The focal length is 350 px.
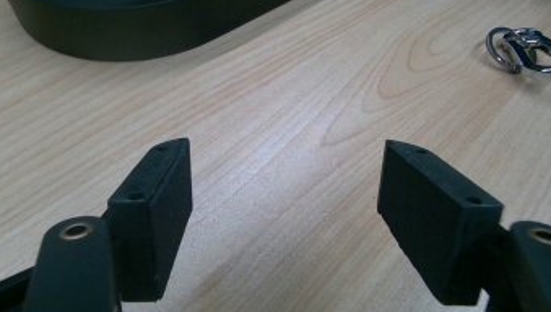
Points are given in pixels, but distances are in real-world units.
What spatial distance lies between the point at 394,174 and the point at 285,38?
135 mm

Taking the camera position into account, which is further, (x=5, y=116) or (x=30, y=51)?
(x=30, y=51)

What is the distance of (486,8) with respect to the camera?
0.785 ft

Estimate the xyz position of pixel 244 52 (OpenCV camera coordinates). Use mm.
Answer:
(-17, -57, 193)

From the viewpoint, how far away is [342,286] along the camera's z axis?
0.402ft

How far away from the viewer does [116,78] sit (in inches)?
6.82

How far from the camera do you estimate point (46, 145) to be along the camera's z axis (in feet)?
0.478

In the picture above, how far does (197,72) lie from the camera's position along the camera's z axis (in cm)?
18.1

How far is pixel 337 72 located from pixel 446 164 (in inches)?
4.54

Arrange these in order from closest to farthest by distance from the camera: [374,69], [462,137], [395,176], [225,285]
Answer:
[395,176] < [225,285] < [462,137] < [374,69]

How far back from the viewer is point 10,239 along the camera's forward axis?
0.121 metres

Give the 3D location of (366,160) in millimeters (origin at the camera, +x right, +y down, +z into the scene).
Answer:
(39, 2, 155)

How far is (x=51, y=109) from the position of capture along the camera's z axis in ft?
0.517

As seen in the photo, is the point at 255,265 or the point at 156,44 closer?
the point at 255,265

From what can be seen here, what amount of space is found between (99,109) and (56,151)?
2.8 cm

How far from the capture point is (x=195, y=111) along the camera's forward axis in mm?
165

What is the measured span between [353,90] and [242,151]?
0.069 m

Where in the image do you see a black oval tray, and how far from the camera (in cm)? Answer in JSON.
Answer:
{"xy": [153, 23], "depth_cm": 16.9}
